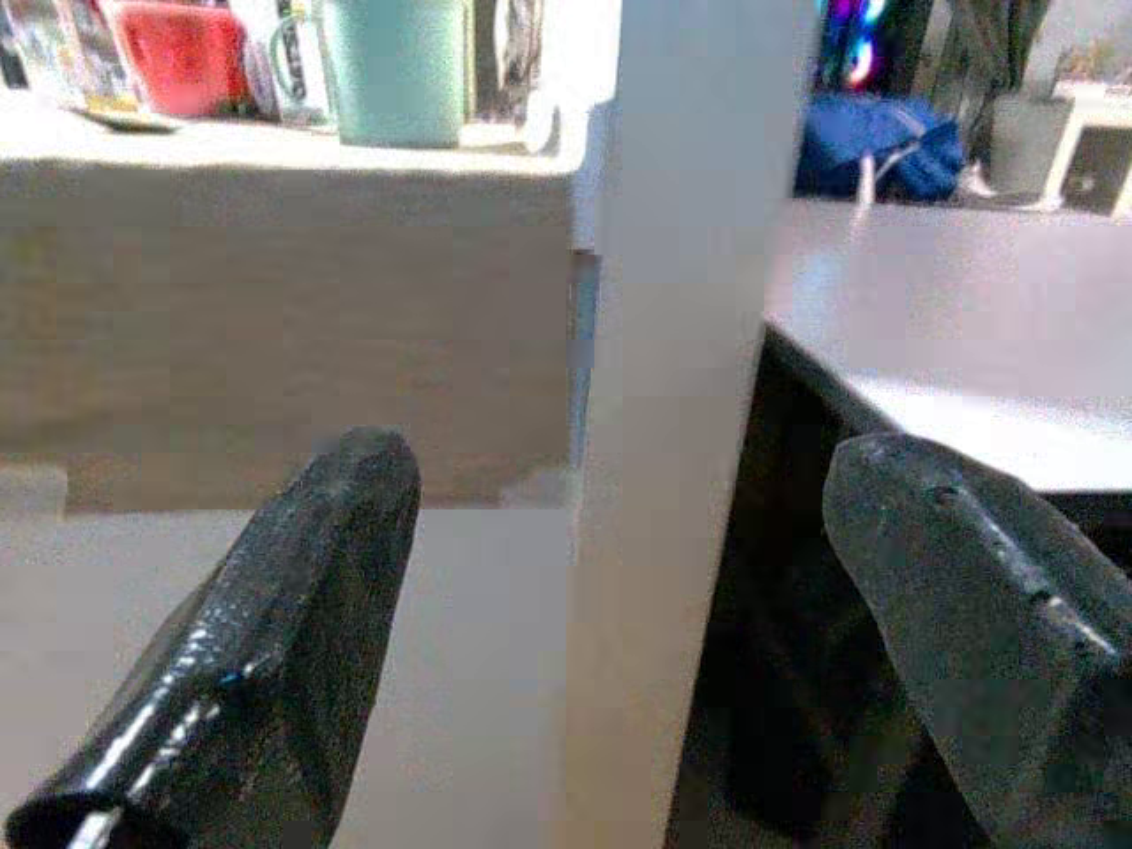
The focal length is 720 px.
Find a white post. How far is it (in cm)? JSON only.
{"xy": [713, 80], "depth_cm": 32.1}
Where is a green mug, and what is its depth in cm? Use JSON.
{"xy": [395, 52], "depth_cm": 39.3}
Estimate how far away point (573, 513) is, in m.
0.429
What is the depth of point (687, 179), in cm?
34.0
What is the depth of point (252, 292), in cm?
33.9
